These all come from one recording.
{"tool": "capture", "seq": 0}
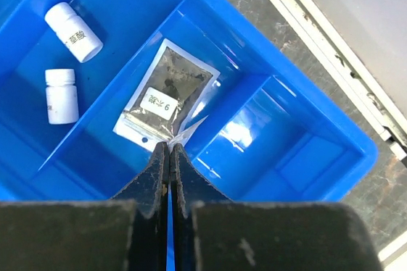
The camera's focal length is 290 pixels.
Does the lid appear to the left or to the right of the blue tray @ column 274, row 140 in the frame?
left
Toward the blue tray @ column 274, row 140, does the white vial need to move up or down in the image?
down
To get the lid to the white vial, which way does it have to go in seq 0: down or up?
up
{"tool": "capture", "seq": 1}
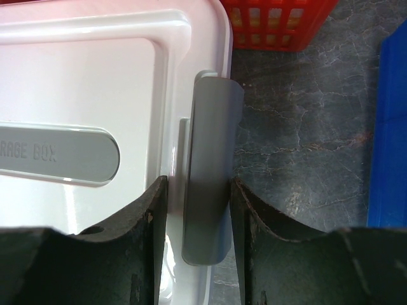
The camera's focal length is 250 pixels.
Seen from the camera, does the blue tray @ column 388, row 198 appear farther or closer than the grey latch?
farther
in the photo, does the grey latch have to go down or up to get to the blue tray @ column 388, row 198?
down
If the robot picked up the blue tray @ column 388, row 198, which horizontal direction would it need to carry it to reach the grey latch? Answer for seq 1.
left
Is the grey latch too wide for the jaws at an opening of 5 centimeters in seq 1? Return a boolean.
False
